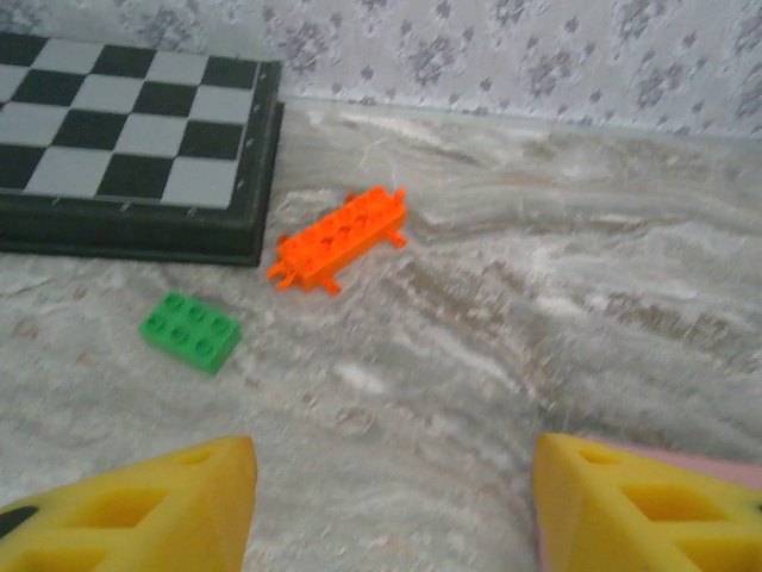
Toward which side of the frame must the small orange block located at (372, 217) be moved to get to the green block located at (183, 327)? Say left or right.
left
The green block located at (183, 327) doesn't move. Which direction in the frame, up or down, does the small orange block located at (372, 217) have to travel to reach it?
down
